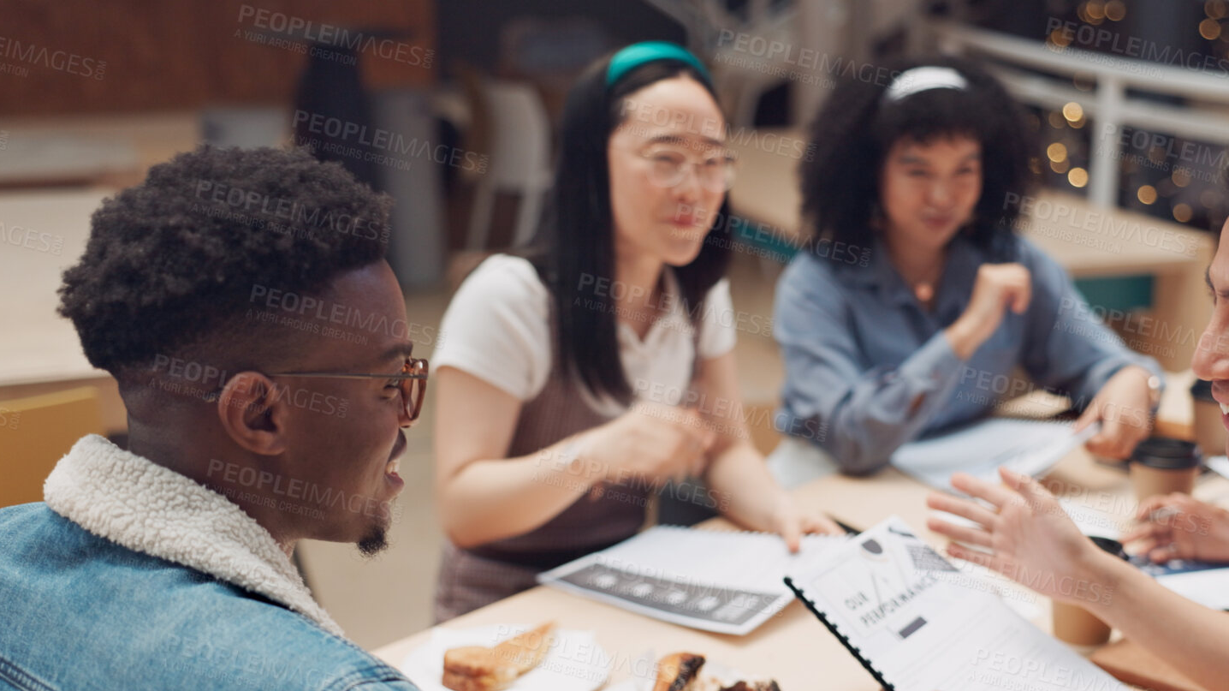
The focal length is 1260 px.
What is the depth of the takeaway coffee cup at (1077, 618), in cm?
152.5
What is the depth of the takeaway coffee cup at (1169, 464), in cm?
189.6
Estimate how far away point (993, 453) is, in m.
2.266
